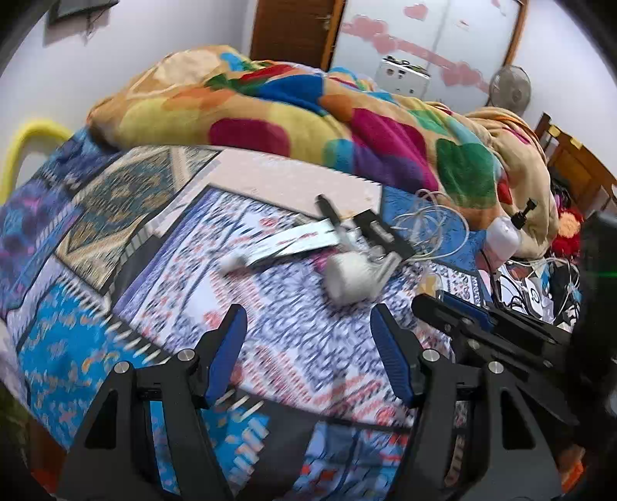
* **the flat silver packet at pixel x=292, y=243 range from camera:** 7.8 inches
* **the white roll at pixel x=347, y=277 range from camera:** 6.2 inches
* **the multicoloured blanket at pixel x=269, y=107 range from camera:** 13.2 inches
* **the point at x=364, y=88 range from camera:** 28.6 inches
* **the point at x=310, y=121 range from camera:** 13.5 inches
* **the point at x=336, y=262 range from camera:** 6.5 inches
